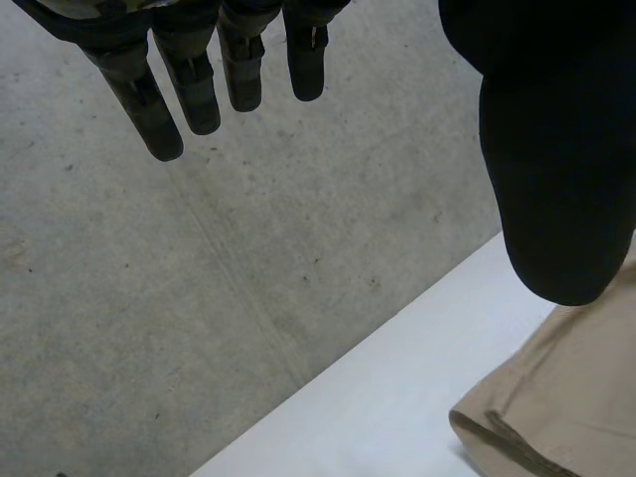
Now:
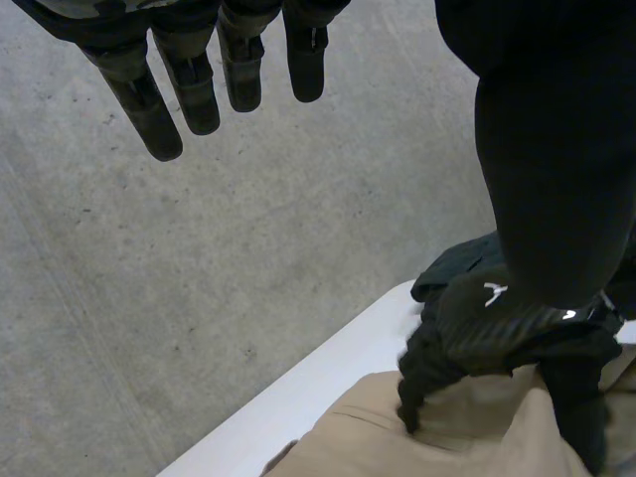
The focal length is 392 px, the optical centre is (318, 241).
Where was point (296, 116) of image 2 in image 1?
[404, 35]
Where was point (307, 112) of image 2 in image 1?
[416, 29]
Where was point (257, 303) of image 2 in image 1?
[378, 234]
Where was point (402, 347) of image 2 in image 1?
hidden
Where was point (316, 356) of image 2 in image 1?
[442, 286]
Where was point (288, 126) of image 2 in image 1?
[397, 46]
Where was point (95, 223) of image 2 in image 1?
[222, 160]
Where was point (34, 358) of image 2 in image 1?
[186, 284]
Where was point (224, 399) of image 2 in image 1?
[352, 327]
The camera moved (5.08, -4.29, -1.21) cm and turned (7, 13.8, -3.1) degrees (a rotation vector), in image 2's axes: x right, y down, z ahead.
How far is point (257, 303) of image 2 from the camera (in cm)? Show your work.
Match in image 1: (378, 234)
Lens distortion: small
Without the rotation = (378, 234) rotated by (-7, -13.8, 3.1) degrees = (282, 283)
Parallax in x = 282 - 257 = 25 px
Pixels from centre = 282 - 318 = -36 px
Depth = (focal length · move right - pixels from centre · move ahead) / parallax = (392 · 5.08 - (-36) · (-1.21)) / 25 = (1991.36 - 43.56) / 25 = 1947.8 / 25 = 77.9 cm
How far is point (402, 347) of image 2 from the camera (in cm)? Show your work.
Match in image 1: hidden, so can't triangulate
Depth ≈ 59.3 cm
